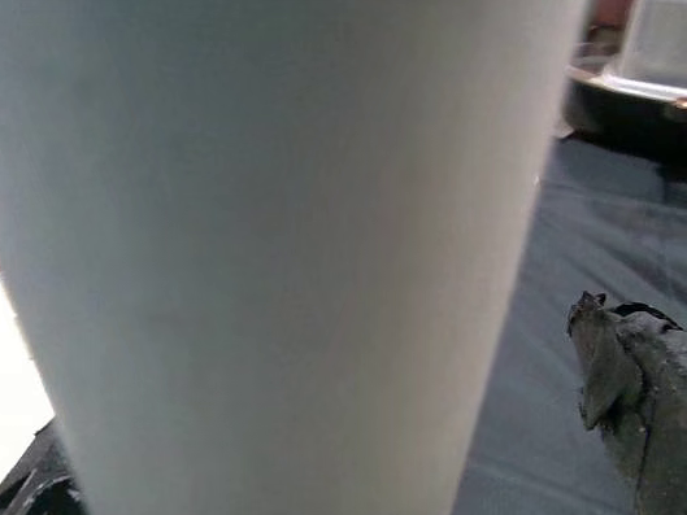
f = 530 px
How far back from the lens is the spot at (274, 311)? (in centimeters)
Around 3.5 centimeters.
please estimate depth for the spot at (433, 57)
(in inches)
1.2 inches.
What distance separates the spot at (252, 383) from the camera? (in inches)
It's about 1.5 inches away.
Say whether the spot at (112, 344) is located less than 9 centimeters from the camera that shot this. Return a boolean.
True
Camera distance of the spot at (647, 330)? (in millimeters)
Somewhere near 81 millimeters.
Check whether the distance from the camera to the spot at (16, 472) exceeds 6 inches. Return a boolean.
False
